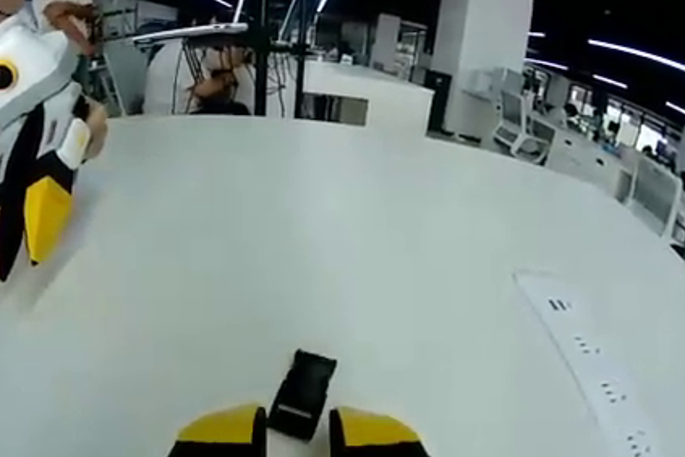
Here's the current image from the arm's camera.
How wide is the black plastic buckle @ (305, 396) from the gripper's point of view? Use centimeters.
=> 2.0 centimeters
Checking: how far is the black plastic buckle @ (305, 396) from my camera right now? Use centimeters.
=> 13.5 centimeters
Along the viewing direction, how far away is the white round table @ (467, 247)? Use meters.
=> 0.276 meters
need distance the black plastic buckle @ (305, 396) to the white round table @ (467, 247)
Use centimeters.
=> 21.3 centimeters
